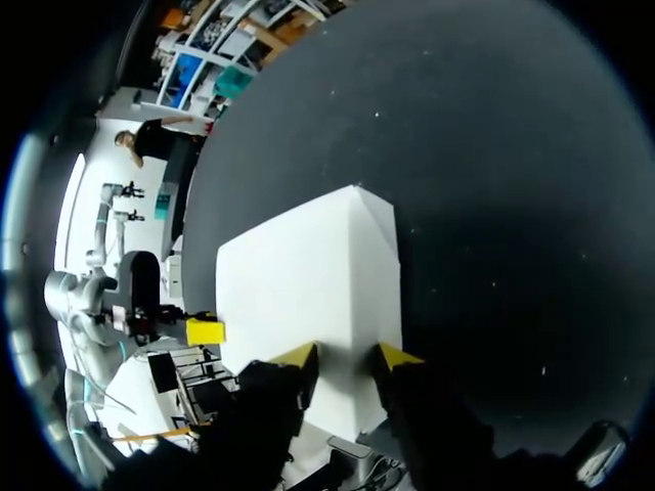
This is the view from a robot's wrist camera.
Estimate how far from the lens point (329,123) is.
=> 0.185 m
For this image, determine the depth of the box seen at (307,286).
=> 0.116 m
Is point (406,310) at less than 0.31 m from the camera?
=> yes
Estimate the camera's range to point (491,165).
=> 0.097 m
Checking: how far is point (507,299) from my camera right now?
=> 0.092 m
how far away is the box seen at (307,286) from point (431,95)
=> 0.169 m
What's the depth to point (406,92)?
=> 0.132 m
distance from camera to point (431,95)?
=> 0.119 m
